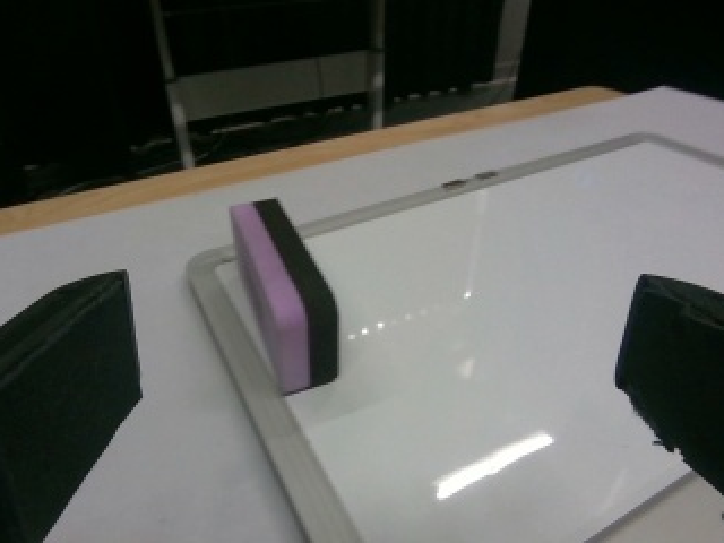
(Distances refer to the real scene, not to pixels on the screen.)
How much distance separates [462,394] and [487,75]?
2.586 metres

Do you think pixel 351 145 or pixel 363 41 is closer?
pixel 351 145

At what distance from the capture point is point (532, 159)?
45.8cm

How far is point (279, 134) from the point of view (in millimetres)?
2041

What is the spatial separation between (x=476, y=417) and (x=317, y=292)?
90 mm

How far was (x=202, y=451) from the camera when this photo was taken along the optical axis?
0.215 meters

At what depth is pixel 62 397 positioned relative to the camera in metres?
0.065

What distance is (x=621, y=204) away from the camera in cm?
37.9

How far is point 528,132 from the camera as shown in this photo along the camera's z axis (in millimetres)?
516

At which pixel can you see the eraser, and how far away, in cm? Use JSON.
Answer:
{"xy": [288, 297], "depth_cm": 20.7}

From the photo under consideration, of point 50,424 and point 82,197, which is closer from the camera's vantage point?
point 50,424

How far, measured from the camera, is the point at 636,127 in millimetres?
527

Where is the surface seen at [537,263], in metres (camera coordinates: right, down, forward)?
(0.110, -0.005, 0.316)

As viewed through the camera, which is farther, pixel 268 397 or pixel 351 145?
pixel 351 145

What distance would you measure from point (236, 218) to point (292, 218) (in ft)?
0.384

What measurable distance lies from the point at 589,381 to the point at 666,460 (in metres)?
0.044

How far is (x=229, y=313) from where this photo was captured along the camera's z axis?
0.272 meters

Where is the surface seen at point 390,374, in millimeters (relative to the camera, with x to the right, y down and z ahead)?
(13, 50, 241)
